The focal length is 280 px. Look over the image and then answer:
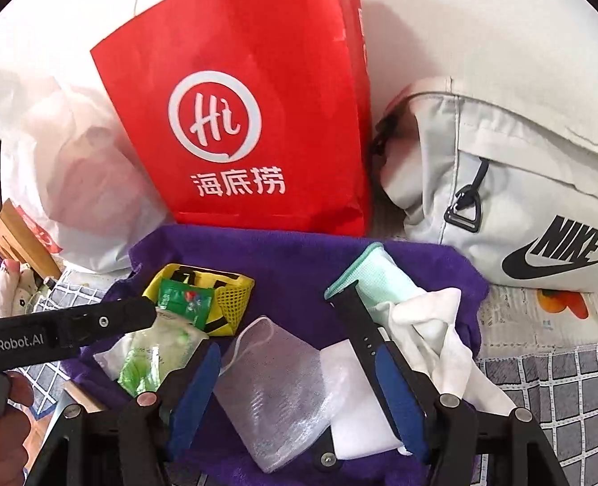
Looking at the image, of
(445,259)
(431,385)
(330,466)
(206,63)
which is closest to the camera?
(431,385)

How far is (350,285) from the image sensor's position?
0.221 m

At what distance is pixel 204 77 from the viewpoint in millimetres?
175

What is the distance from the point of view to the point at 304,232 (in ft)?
0.874

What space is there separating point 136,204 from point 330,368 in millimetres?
287

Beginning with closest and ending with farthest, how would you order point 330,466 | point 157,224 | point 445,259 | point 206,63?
1. point 330,466
2. point 206,63
3. point 445,259
4. point 157,224

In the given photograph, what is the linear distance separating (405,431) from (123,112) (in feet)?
1.030

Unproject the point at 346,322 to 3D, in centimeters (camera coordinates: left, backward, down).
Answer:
(-3.4, -19.0, 5.7)

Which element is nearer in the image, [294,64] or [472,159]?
[294,64]

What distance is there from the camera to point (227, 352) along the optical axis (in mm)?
215

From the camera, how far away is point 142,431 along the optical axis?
5.2cm

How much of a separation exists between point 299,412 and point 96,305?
142 mm

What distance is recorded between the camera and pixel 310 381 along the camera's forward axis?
17.2 centimetres

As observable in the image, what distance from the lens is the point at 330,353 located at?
17.8 cm

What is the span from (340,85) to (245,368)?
220mm

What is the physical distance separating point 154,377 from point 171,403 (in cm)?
13.2

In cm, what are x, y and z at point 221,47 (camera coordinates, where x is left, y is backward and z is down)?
(5.4, -15.6, -14.2)

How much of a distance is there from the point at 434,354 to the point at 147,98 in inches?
11.89

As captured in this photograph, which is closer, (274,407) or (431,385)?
(431,385)

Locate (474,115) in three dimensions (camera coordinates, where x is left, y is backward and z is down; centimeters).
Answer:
(-13.1, -16.2, -10.1)

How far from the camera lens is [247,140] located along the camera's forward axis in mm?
211

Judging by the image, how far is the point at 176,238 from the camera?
301 millimetres

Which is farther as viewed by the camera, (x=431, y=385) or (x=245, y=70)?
(x=245, y=70)
